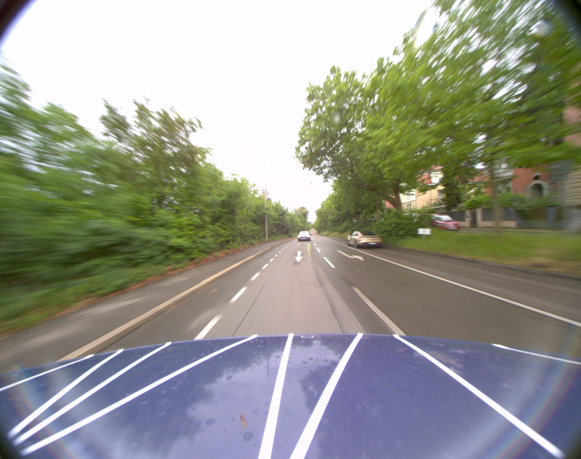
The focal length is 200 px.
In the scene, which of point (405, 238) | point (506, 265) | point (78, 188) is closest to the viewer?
point (78, 188)

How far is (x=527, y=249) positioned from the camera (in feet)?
24.2

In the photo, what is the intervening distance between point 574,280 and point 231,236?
49.2 ft

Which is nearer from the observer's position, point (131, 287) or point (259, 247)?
point (131, 287)

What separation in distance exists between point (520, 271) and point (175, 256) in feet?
39.9

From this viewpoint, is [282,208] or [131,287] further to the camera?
[282,208]

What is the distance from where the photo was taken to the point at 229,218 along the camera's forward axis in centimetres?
1418

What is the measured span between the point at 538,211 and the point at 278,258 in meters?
20.7

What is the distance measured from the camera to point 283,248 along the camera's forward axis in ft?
62.3

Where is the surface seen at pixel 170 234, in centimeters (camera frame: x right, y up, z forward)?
(-473, -12, 796)

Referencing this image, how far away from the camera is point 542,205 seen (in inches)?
622

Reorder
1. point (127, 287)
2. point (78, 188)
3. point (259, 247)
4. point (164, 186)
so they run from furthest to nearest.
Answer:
point (259, 247)
point (164, 186)
point (78, 188)
point (127, 287)

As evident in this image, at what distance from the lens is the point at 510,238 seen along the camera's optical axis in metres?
8.47

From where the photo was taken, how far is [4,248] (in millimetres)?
3397

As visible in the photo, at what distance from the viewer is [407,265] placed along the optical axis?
888 cm

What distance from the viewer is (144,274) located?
6.32 metres

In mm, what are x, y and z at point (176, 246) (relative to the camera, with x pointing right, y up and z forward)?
(-4305, -563, 7645)

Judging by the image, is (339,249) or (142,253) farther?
(339,249)

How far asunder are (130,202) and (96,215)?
100cm

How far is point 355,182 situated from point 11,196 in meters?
22.3

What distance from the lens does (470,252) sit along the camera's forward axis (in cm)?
925

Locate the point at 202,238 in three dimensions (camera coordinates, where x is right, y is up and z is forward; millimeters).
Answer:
(-5049, -361, 11591)

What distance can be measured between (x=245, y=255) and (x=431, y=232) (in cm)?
1284
